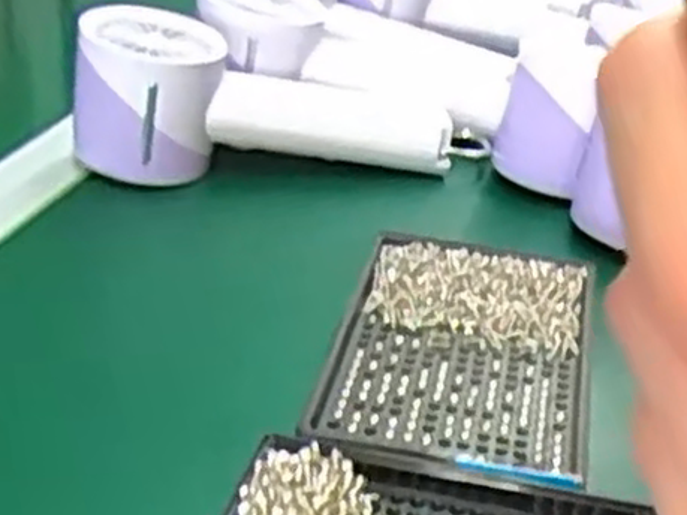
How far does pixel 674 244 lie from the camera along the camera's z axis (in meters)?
0.12

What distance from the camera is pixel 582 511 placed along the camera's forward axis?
310mm

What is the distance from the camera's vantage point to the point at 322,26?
1.834 feet

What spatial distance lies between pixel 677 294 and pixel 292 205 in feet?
1.31

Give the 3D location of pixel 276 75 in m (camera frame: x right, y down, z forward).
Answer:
(-0.031, -0.085, 0.536)

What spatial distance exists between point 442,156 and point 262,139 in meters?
0.09

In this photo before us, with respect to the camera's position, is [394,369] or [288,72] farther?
[288,72]

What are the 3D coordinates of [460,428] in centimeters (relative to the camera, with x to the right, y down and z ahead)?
(3.7, 5.5, 34.4)

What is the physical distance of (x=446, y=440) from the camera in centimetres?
34.0

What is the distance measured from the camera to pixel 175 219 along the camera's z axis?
49.4cm

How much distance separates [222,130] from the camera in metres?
0.50

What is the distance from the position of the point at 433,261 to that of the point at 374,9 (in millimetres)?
246

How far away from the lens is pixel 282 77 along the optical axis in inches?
21.08

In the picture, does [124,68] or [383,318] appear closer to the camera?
[383,318]

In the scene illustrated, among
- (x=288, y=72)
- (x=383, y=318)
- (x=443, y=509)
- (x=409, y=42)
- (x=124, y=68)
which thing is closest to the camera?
(x=443, y=509)

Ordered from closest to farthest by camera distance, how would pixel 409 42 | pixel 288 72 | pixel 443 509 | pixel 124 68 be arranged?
pixel 443 509, pixel 124 68, pixel 288 72, pixel 409 42

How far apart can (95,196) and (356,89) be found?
0.14 metres

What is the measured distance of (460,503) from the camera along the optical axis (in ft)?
1.02

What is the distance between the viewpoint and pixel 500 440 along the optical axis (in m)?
0.34

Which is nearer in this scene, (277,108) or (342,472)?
(342,472)

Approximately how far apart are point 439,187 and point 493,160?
3.5 centimetres

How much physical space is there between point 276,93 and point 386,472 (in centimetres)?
24.8

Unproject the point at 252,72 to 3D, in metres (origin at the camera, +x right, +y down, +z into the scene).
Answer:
(-0.042, -0.086, 0.531)
